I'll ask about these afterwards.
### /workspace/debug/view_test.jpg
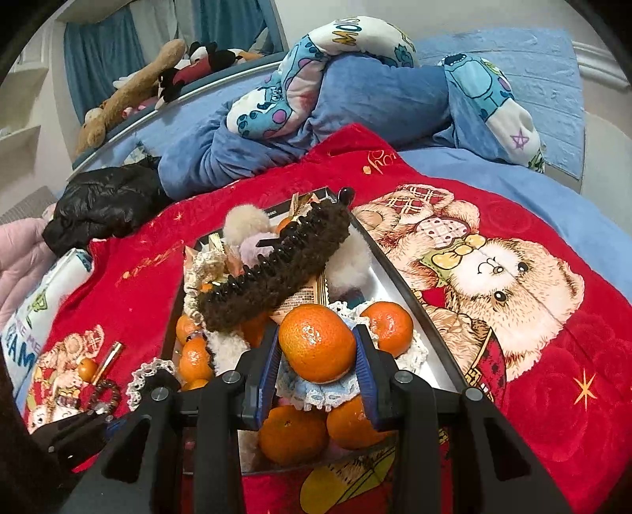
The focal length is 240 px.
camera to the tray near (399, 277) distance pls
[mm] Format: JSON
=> {"result_mm": 171}
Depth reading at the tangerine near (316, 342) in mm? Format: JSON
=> {"result_mm": 98}
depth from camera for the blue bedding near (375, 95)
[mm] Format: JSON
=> {"result_mm": 429}
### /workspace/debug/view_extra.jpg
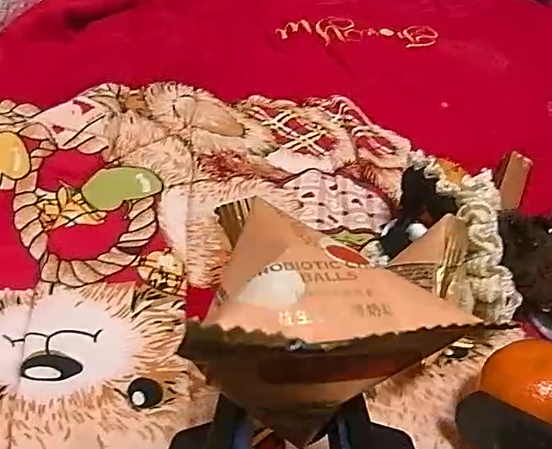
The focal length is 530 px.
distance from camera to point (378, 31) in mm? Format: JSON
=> {"result_mm": 492}
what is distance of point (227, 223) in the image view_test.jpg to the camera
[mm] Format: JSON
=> {"result_mm": 282}
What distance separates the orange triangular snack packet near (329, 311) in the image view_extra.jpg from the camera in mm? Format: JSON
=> {"result_mm": 84}
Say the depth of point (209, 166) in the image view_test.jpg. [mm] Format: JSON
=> {"result_mm": 626}
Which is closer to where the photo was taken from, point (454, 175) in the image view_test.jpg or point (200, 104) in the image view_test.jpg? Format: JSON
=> {"result": "point (454, 175) in the image view_test.jpg"}
